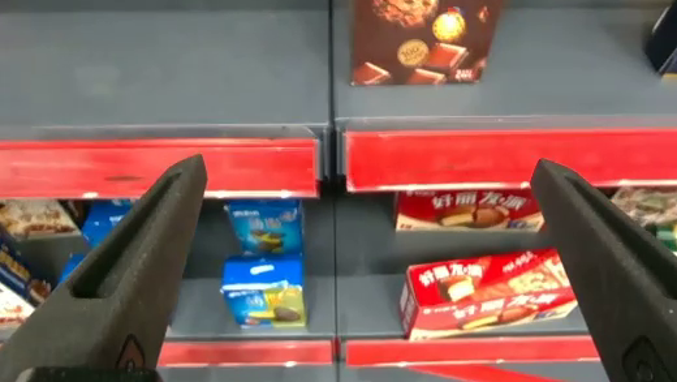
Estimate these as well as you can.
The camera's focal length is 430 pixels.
Input: How far apart are the point at (12, 318) and the brown cookie box located at (427, 8) in real space, point to point?
Output: About 26.4 inches apart.
Input: I'm checking: the point at (253, 54) further than 30 inches from the camera? Return a boolean.
Output: false
Input: From the viewpoint of this shot, is the brown cookie box located at (427, 8) under 4 inches away? Return a boolean.
Output: false
